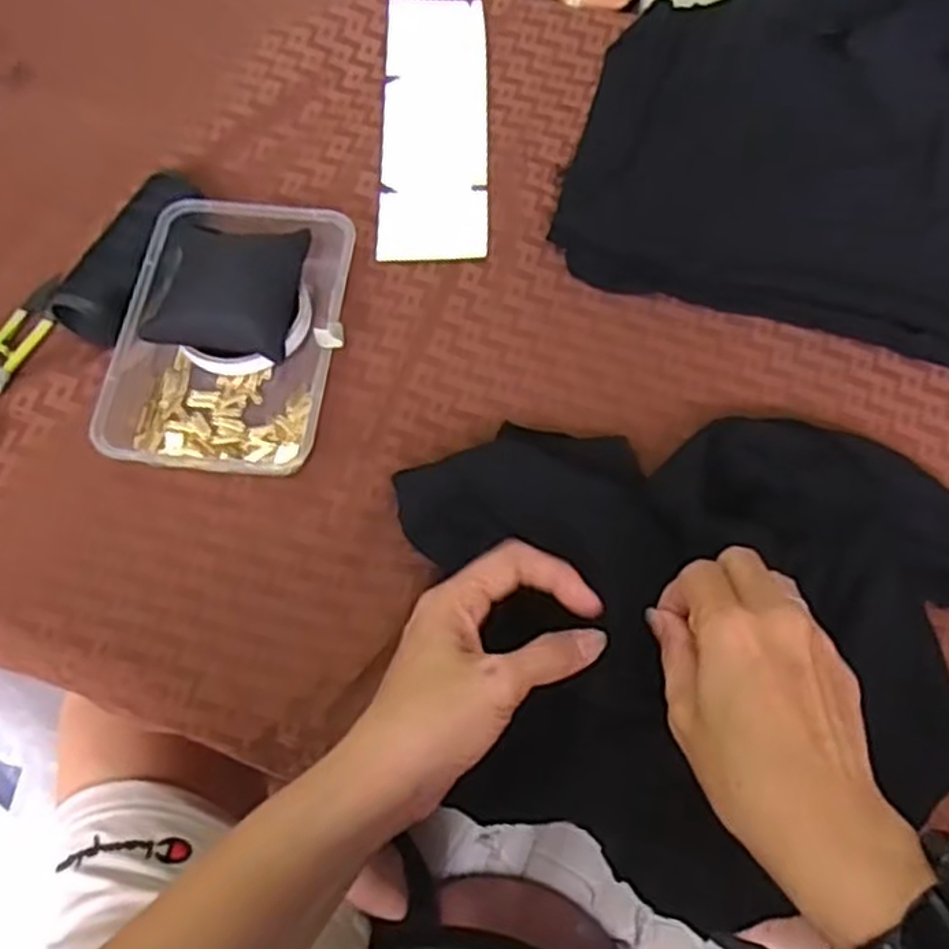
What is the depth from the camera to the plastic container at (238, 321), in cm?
51.0
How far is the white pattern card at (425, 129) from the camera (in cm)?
60.2
